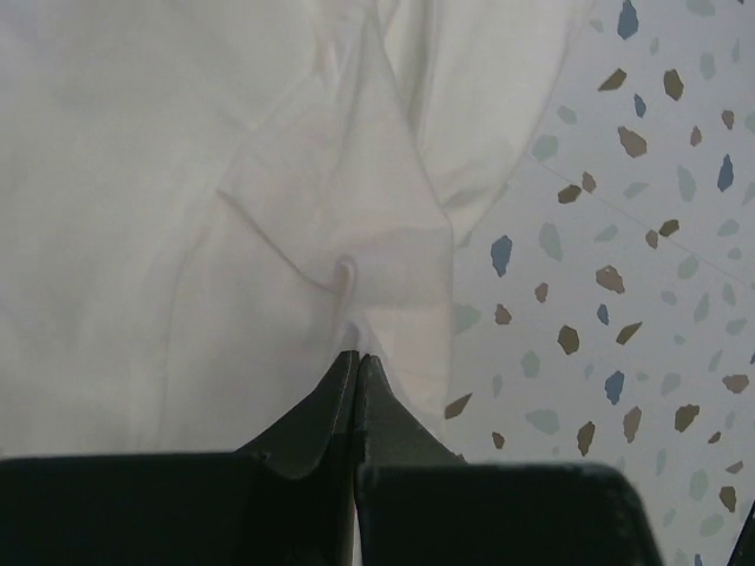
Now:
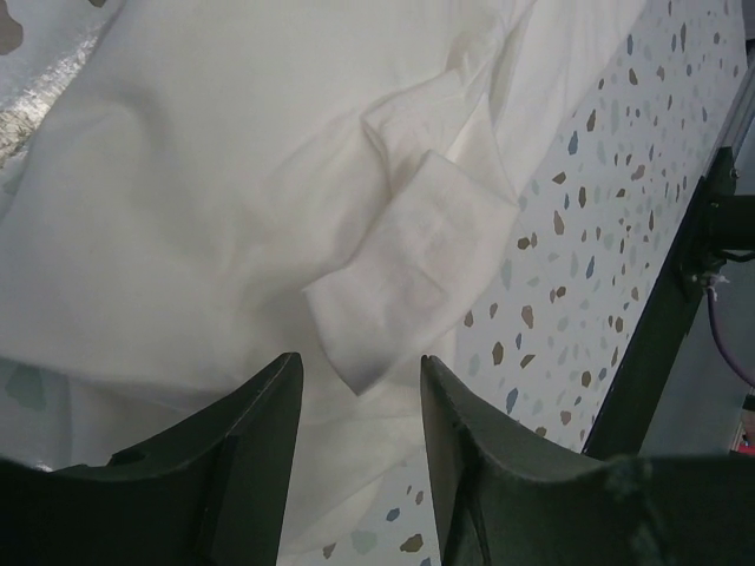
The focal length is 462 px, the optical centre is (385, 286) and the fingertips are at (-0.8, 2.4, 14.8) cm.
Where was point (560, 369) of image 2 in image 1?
[703, 326]
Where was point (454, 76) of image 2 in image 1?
[315, 82]
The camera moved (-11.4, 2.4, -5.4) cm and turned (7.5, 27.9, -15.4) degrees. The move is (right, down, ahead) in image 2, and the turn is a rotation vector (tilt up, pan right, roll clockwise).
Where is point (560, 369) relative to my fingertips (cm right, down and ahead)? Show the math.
In image 1: (703, 326)
Lens distortion: small
Without the rotation = (703, 326) rotated by (-7.5, -27.9, 15.4) degrees = (420, 421)
Parallax in x = 420 - 560 = -140 px
Pixels from centre = 420 - 385 = 35 px
Depth = (focal length · move right - pixels from centre · move ahead) / parallax = (462 · (-11.4) - 35 · (-5.4)) / (-140) = (-5266.8 - (-189)) / (-140) = -5077.8 / (-140) = 36.3 cm
Right of the camera ≈ 13.9 cm
Down from the camera ≈ 6.6 cm
From the fingertips = (right, down, depth) - fingertips = (13.9, 6.6, 36.3) - (-0.8, 2.4, 14.8) = (14.7, 4.2, 21.5) cm
Would closing now pinch that exact spot? no
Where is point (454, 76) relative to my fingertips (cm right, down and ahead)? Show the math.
In image 1: (315, 82)
Lens distortion: small
Without the rotation = (315, 82) rotated by (-7.5, -27.9, 15.4) degrees = (122, 76)
Parallax in x = 122 - 454 = -332 px
Pixels from centre = 122 - 385 = -263 px
Depth = (focal length · move right - pixels from centre · move ahead) / parallax = (462 · (-11.4) - (-263) · (-5.4)) / (-332) = (-5266.8 - 1420.2) / (-332) = -6687 / (-332) = 20.1 cm
Right of the camera = (x - centre x) · depth / focal length = (454 - 385) · 20.1 / 462 = 3.0 cm
Down from the camera = (y - centre y) · depth / focal length = (76 - 286) · 20.1 / 462 = -9.1 cm
From the fingertips = (right, down, depth) - fingertips = (3.0, -9.1, 20.1) - (-0.8, 2.4, 14.8) = (3.8, -11.5, 5.3) cm
Would closing now pinch that exact spot? no
